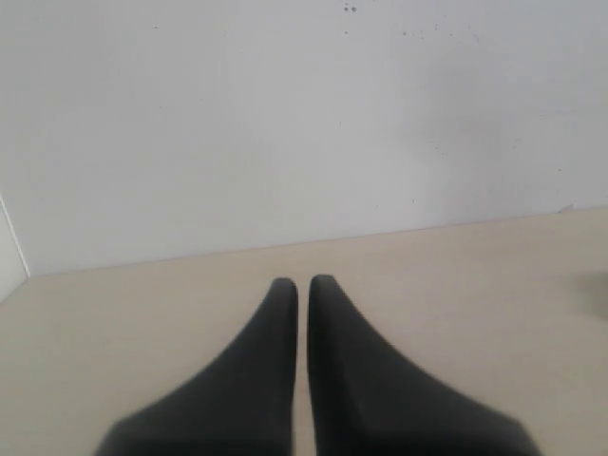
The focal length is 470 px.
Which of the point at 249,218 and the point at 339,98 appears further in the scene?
the point at 249,218

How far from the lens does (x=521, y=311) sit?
0.490 m

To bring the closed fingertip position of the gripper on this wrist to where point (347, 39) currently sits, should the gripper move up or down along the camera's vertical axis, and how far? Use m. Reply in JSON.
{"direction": "up", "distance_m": 0.249}

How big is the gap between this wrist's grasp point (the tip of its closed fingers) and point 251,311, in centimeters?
44.7

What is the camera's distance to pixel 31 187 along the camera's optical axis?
686mm

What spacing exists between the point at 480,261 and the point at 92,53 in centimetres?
56.8

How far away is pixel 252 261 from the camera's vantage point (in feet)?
2.230

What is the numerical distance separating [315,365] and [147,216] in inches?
25.41

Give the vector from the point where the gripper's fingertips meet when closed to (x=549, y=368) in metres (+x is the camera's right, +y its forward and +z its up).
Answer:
(0.213, 0.290, -0.108)

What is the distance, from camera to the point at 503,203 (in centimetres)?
69.2

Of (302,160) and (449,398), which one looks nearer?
(449,398)

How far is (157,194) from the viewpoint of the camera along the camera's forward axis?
2.258 feet

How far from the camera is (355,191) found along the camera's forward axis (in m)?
0.685

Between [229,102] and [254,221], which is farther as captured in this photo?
[254,221]

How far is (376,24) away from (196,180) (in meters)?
0.327

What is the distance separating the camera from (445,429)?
0.054 m

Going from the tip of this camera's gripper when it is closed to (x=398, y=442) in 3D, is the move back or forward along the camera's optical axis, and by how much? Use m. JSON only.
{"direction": "back", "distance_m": 0.069}

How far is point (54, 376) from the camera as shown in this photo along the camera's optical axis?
484mm

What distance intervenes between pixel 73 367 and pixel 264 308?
483 millimetres

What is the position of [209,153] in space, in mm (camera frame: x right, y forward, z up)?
(-132, 665, 76)

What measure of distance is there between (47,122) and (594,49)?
28.95 inches

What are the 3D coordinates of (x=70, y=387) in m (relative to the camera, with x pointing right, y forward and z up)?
(-0.227, 0.464, -0.177)

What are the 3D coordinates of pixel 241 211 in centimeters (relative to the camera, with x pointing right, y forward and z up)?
(-9.0, 69.8, -0.7)

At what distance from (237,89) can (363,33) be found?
18.0 centimetres

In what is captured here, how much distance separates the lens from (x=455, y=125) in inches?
25.57

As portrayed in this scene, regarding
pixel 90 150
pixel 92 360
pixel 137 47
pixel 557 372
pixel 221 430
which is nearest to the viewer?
pixel 221 430

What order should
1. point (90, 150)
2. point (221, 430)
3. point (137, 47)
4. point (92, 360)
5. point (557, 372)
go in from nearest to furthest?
point (221, 430), point (557, 372), point (92, 360), point (137, 47), point (90, 150)
